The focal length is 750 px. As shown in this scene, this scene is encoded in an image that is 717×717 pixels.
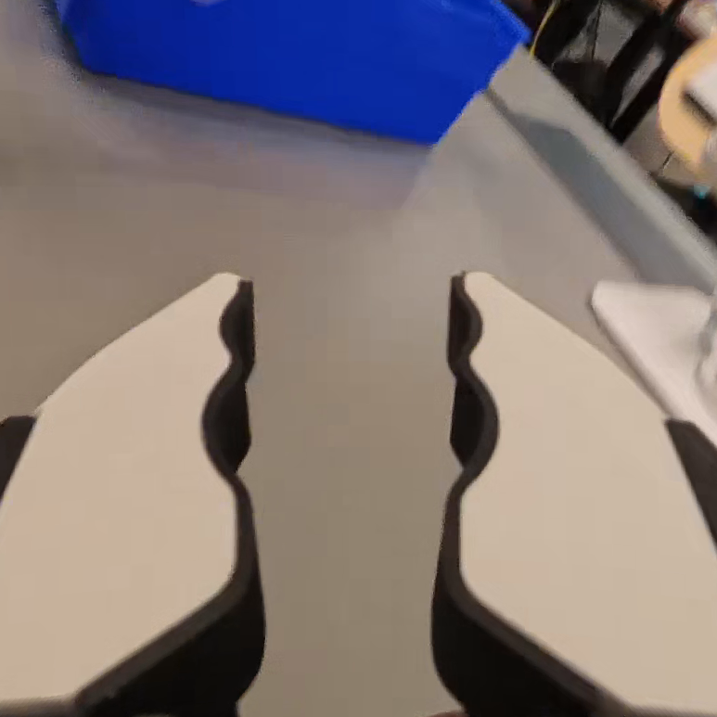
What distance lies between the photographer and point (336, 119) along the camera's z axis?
1.653 ft

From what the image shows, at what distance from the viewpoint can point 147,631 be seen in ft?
0.22

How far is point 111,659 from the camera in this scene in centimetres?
6.6

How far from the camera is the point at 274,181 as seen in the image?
16.74 inches

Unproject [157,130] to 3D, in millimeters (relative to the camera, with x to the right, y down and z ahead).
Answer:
(-109, -125, 403)

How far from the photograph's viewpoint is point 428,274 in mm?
437

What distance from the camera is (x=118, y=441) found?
8.9cm

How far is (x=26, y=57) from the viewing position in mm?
390

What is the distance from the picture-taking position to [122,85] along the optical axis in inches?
16.39

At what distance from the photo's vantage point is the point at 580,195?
65.0cm
